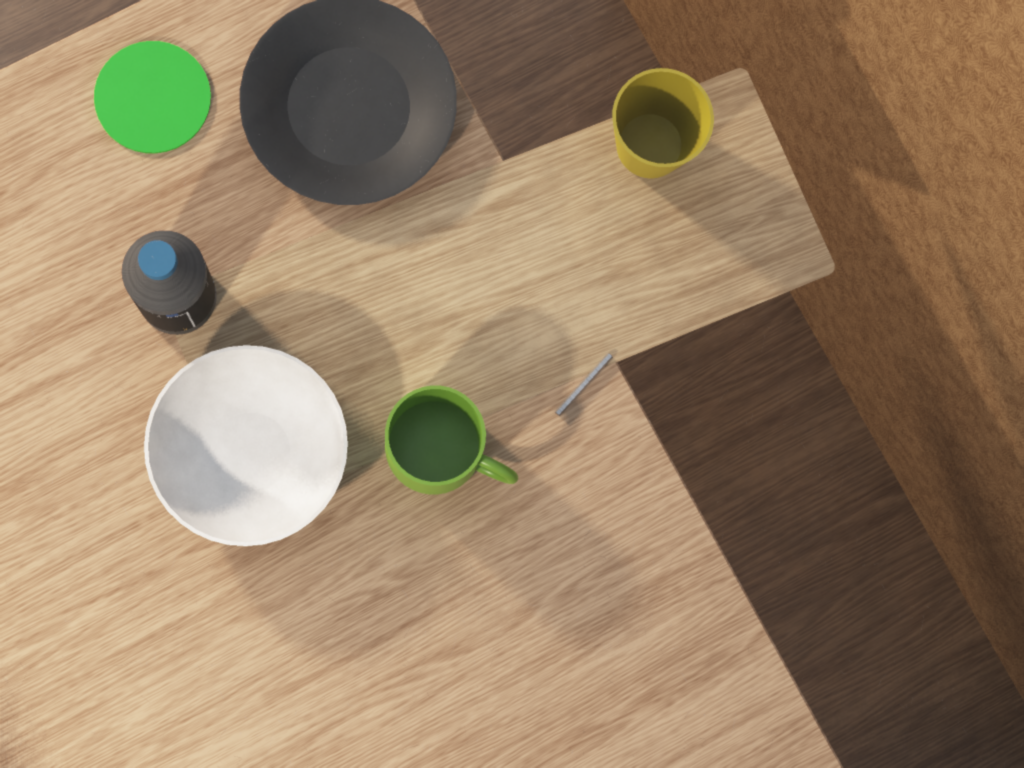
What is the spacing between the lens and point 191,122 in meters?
1.741

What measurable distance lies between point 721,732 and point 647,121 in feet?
1.793

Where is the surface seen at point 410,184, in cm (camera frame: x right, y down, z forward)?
(-8.9, -17.6, 172.4)

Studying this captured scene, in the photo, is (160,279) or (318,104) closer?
(160,279)

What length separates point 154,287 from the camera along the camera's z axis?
1.591 m

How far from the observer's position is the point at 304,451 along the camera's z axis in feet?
5.574

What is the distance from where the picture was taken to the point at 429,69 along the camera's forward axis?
175.0 cm

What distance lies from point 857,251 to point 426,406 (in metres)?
0.639

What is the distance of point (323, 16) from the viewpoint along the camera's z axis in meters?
1.750

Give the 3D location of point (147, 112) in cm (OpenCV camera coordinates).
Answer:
(-32.4, -24.1, 174.0)

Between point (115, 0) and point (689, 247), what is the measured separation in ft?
3.351

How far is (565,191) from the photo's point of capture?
5.760ft

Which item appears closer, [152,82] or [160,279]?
[160,279]

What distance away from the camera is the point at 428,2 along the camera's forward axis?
2475 mm

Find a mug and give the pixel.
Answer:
(439,441)

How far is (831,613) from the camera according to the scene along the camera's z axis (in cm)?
238.5

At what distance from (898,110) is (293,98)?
0.563 m
